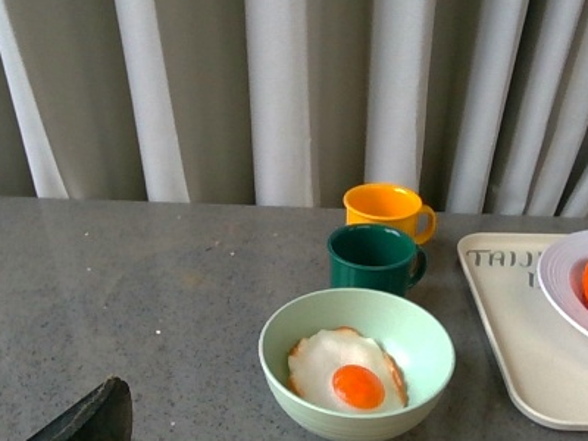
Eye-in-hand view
(1) How far does the spot at <341, 331> lie from the point of view of this shot?
Solution: roughly 44.5 cm
(2) Please verify whether the lens is less than 30 cm from the spot at <131, 175>. True or false?
Solution: false
(3) Distance of the spot at <125, 168> from the lens?
Solution: roughly 74.0 cm
(4) Which one is more distant from the lens: the spot at <34, 402> or the spot at <231, 210>?
Solution: the spot at <231, 210>
(5) how far is it the spot at <131, 175> to the spot at <341, 331>
Solution: roughly 40.7 cm
(6) please estimate depth for the spot at <240, 94>
Solution: roughly 68.0 cm
(7) Would you say the spot at <347, 28> sits under 30 cm away from the camera? True or false?
Solution: false
